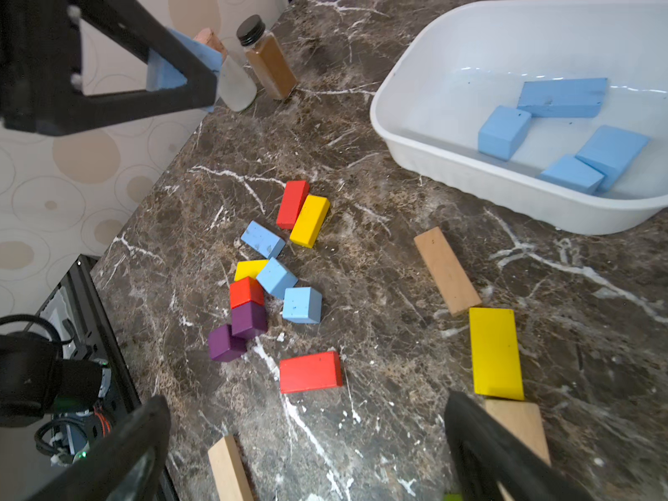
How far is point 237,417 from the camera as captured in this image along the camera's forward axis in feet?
0.965

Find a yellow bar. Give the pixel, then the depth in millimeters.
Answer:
(495, 351), 226 millimeters

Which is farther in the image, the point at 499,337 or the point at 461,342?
the point at 461,342

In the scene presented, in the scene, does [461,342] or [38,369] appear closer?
[461,342]

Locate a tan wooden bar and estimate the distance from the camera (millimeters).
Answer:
(447, 271), 260 millimeters

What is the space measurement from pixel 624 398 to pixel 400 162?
240mm

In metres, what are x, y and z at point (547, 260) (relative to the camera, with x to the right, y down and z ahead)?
(0.173, 0.007, 0.250)

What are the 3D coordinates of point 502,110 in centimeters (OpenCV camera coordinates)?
(15.4, -12.1, 27.7)

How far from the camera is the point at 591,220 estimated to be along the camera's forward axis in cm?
21.8

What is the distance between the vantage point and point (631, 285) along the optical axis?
0.743 ft

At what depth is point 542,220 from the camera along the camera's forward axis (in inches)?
9.85

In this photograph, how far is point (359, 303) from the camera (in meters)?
0.293

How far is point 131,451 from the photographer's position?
0.232 ft

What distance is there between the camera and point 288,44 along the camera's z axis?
0.532 m

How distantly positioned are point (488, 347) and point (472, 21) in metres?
0.301

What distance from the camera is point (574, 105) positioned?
27.3 cm

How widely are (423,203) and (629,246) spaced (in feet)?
0.504

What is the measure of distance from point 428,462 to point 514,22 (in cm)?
37.5

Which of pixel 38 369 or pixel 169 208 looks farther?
pixel 169 208
